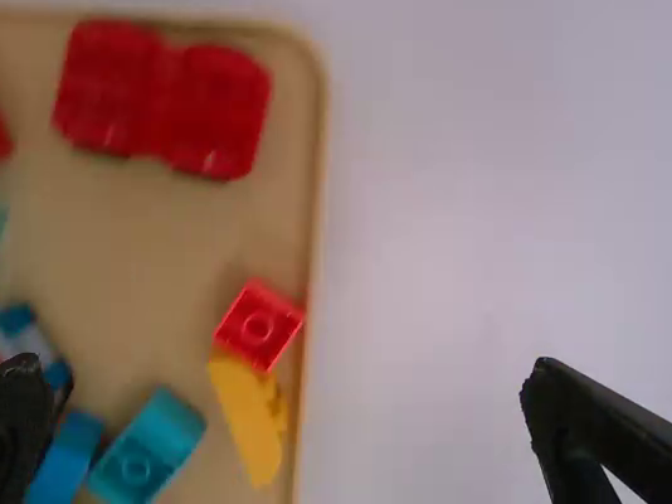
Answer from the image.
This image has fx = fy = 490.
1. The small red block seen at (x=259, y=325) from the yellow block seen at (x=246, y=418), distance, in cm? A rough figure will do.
4 cm
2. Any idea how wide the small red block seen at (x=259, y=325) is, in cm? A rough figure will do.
3 cm
